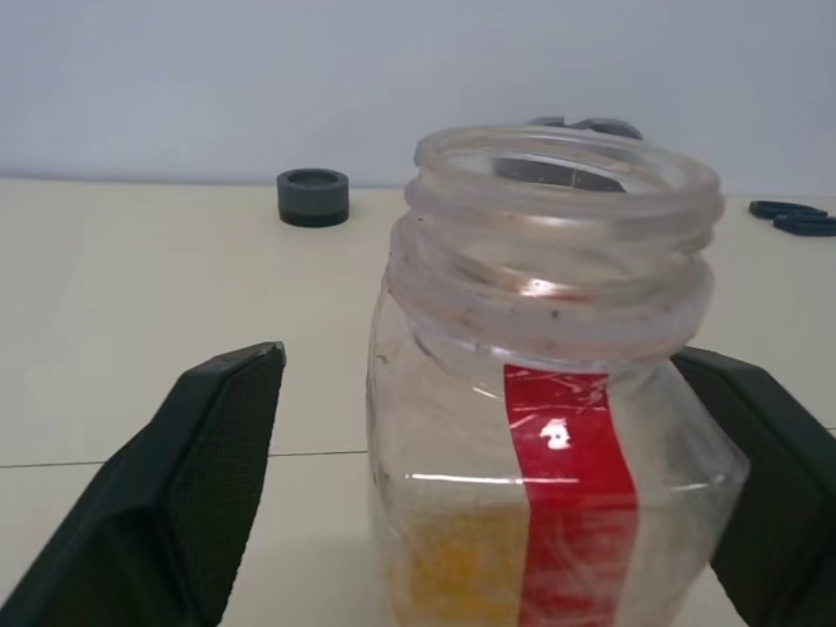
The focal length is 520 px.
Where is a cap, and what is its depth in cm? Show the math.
Pixel: (311, 192)
Endpoints: (278, 197), (348, 197)
Apparent span = 348 - 278 = 70 px
Actual span ≈ 6.0 cm
Distance from the camera = focal length × actual span / apparent span = 520 × 6.0 / 70 = 44.6 cm
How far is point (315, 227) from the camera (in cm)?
45.2
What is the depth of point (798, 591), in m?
0.065
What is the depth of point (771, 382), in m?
0.074
